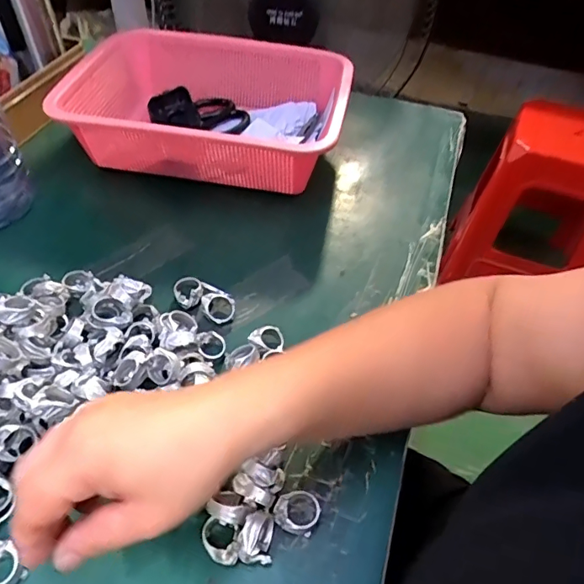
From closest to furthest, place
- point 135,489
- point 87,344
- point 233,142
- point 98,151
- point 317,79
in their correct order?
point 135,489, point 87,344, point 233,142, point 98,151, point 317,79

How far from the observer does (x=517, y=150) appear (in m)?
1.20

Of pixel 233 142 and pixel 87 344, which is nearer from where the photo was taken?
pixel 87 344

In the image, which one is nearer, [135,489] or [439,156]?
[135,489]

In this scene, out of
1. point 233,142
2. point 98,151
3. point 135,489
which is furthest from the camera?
point 98,151

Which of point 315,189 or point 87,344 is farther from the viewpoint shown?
point 315,189

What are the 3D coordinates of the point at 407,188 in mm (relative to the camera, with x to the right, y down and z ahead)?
(130, -116, 547)

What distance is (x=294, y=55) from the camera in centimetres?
58.3

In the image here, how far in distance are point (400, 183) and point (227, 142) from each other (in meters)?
0.20

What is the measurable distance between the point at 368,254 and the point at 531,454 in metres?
0.28

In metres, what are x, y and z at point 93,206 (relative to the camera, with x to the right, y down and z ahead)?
(-0.209, -0.090, 0.516)

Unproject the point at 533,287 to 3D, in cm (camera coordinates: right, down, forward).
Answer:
(16.0, -0.3, 32.4)

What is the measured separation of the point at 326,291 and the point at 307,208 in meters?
0.12

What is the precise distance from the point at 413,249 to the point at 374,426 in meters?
0.23

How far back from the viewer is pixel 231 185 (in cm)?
53.1

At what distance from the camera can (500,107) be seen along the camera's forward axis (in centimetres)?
205.1

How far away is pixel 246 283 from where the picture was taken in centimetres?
45.1

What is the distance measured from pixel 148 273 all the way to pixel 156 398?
0.23 m

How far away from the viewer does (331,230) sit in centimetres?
51.1

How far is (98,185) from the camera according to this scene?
1.745 feet

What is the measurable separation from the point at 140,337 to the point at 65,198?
227 millimetres

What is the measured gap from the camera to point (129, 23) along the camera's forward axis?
60.9 centimetres

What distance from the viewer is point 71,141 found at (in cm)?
54.0
